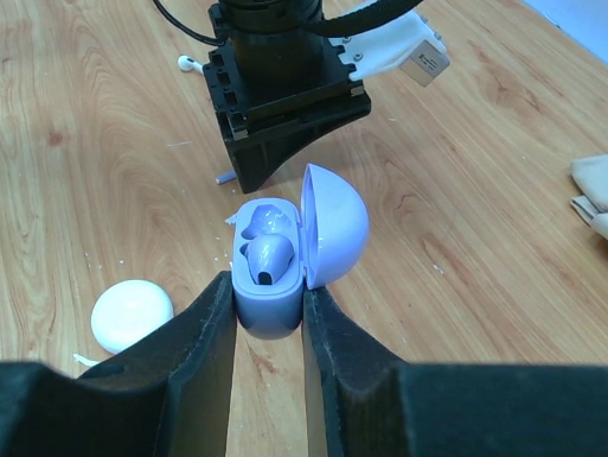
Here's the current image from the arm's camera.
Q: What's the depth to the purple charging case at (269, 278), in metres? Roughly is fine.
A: About 0.12 m
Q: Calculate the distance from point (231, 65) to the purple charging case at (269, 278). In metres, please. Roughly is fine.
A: About 0.21 m
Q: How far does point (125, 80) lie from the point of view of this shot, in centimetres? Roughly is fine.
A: About 44 cm
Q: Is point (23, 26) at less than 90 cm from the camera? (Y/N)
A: Y
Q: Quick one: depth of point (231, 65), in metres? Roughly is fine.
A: About 0.30 m
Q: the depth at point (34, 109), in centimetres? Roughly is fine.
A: About 40 cm
